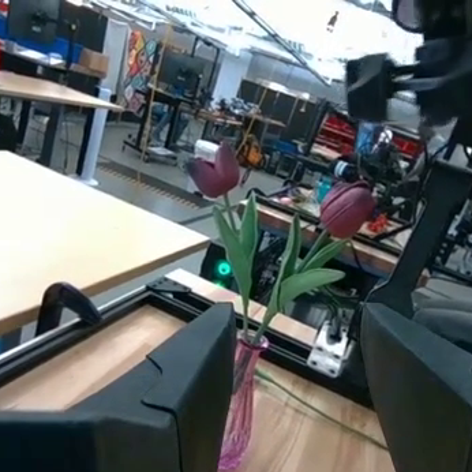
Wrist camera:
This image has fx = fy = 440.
If the image were displayed upside down on a monitor, which of the pink vase or the green leaf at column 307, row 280 would a viewer see further up the screen?
the pink vase

Swinging the camera left or right: which one points it more away from the green leaf?
left

If the green leaf had to be moved to sit on the centre marker, should it go right or left?
left

